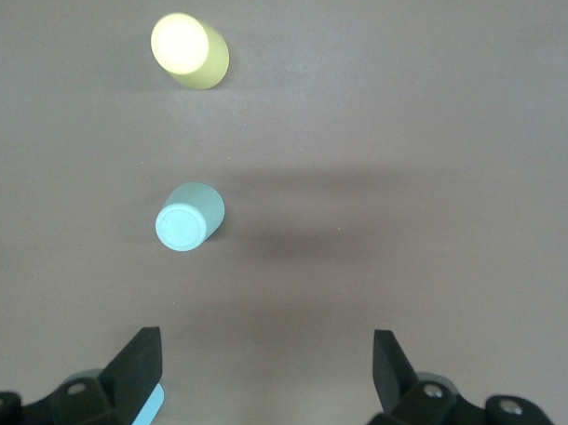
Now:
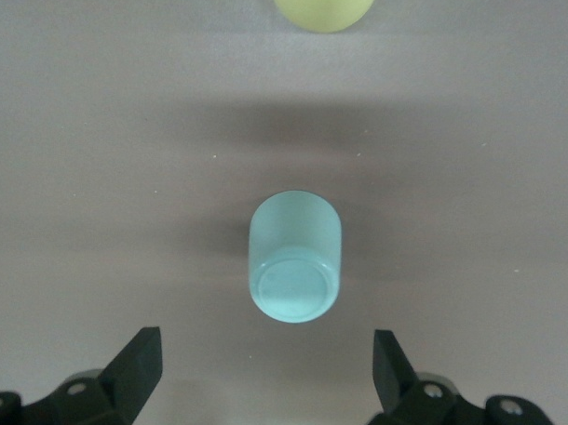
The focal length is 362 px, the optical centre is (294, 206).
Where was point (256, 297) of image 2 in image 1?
[159, 235]
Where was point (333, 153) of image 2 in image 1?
[213, 158]
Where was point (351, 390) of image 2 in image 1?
[246, 325]
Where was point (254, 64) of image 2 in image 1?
[162, 108]
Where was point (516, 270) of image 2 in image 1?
[338, 228]
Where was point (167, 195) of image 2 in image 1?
[113, 188]
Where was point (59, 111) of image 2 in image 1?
[45, 138]
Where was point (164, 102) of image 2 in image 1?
[110, 131]
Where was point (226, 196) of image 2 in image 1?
[150, 187]
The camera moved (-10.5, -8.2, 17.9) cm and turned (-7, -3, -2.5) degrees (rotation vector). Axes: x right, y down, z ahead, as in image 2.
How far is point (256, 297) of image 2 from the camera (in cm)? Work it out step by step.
In image 1: (159, 235)
Lens distortion: small
Without the rotation = (159, 235) rotated by (7, 3, 2.5) degrees = (180, 185)
Parallax in y = 185 − 297 = -112 px
Pixels from centre = 185 − 206 = -21 px
Depth = (focal length × move down − pixels from centre × move ahead) / parallax = (362 × (-8.2) − (-21) × 17.9) / (-112) = (-2968.4 − (-375.9)) / (-112) = -2592.5 / (-112) = 23.1 cm
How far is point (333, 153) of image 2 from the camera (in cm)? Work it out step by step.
In image 1: (213, 158)
Lens distortion: small
Without the rotation = (213, 158) rotated by (7, 3, 2.5) degrees = (234, 110)
Parallax in x = 234 − 333 = -99 px
Pixels from centre = 234 − 294 = -60 px
Depth = (focal length × move right − pixels from centre × move ahead) / parallax = (362 × (-10.5) − (-60) × 17.9) / (-99) = (-3801 − (-1074)) / (-99) = -2727 / (-99) = 27.5 cm
